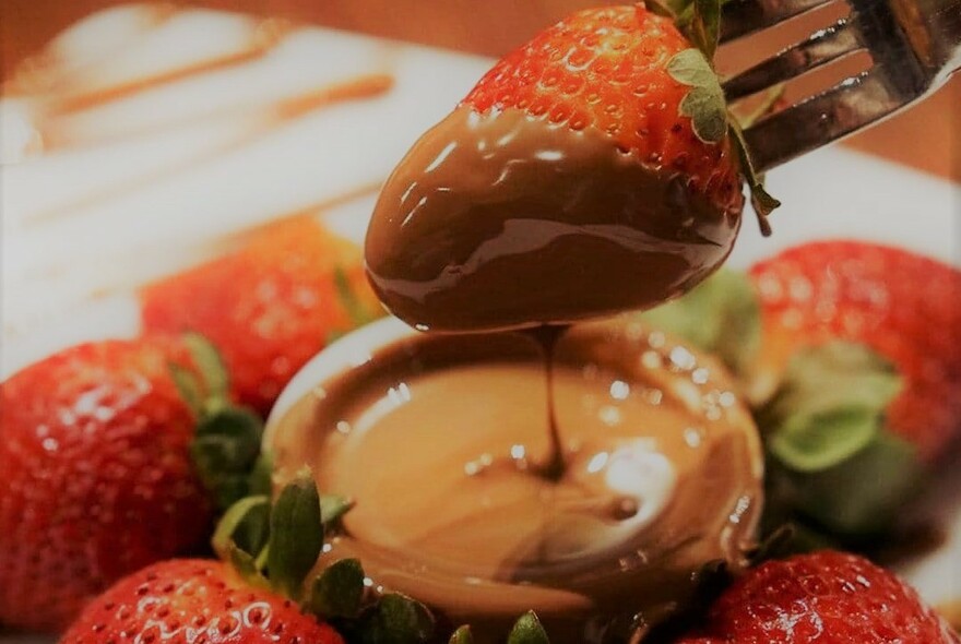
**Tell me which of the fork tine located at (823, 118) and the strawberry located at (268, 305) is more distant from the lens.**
the strawberry

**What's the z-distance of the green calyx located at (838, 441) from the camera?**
236 mm

